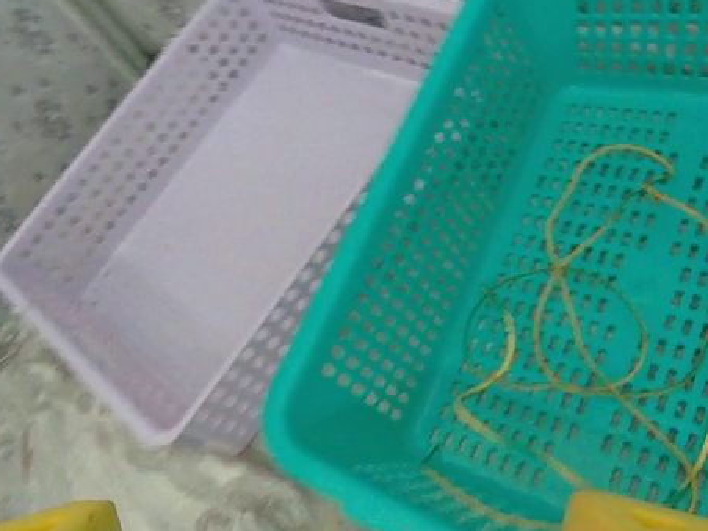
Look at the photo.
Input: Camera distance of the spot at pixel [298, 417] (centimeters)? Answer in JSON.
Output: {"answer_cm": 29.4}
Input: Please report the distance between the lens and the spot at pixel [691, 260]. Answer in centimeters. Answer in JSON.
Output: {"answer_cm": 35.1}
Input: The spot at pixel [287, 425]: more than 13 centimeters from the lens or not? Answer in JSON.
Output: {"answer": true}
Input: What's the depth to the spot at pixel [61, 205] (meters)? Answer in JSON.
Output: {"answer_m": 0.491}
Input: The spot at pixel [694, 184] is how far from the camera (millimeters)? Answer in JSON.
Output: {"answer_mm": 373}
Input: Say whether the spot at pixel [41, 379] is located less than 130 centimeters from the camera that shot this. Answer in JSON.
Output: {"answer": true}
